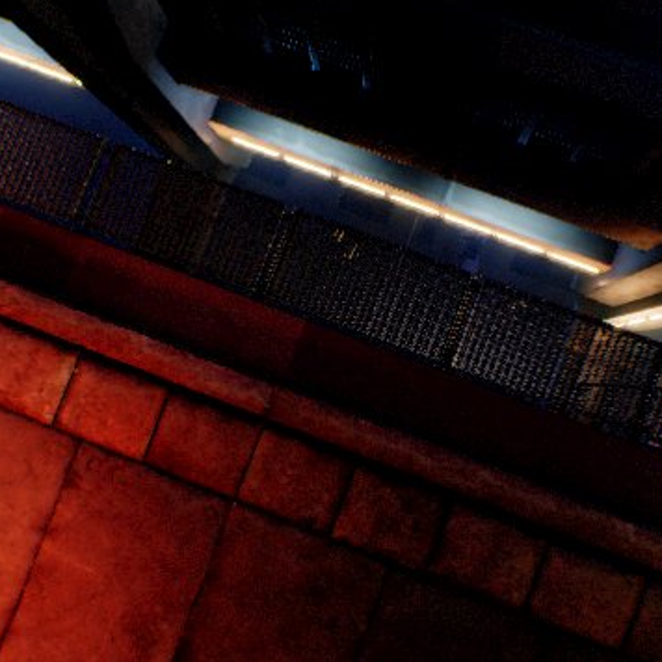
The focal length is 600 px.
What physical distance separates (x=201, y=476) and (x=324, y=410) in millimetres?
1710

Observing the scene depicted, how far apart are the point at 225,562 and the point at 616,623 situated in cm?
461

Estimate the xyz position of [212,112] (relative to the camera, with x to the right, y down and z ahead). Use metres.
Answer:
(-4.81, -9.13, 25.67)

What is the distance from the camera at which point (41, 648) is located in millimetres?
7442

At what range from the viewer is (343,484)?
705 cm

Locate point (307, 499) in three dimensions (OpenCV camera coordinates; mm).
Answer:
(-242, 2011, 7095)

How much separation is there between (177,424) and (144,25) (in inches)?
645

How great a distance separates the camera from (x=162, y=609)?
7267 mm

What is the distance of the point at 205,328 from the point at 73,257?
193 centimetres

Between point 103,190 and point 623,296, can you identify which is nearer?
point 103,190

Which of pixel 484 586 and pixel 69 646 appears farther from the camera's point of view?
pixel 69 646

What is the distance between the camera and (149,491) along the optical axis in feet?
24.2

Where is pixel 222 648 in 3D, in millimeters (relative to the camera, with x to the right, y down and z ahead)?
(-1254, 3775, 7156)

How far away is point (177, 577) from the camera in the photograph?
726cm

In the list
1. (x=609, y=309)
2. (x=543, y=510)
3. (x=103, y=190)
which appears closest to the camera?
(x=543, y=510)

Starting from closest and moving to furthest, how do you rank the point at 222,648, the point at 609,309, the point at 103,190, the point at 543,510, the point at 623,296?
the point at 543,510 → the point at 222,648 → the point at 103,190 → the point at 623,296 → the point at 609,309

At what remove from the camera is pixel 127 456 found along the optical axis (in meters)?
7.44

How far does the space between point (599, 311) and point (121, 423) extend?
25.4 meters

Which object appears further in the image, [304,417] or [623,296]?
[623,296]

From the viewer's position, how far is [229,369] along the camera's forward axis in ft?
23.5

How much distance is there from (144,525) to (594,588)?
17.6 feet

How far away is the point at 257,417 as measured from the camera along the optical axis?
285 inches

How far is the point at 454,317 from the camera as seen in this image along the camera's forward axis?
730cm
